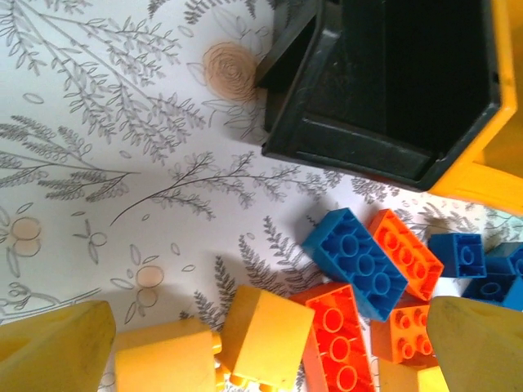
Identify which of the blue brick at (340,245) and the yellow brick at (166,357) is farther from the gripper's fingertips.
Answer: The blue brick.
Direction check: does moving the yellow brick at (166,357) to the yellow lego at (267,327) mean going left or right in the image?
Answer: Right.
